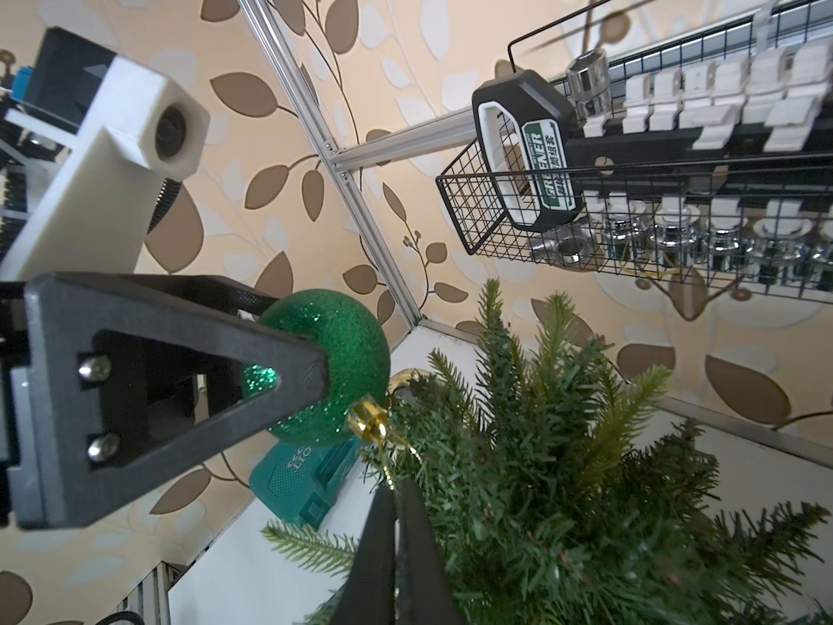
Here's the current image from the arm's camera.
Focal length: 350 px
how far is the green bauble in front of gripper along the direction its pointing
Answer in cm. Roughly is fine. Number only.
=> 5
how do i move the hand so it points straight at the green bauble, left/right and up/down
Answer in cm. Roughly is fine.
=> 2 to the left, 3 up
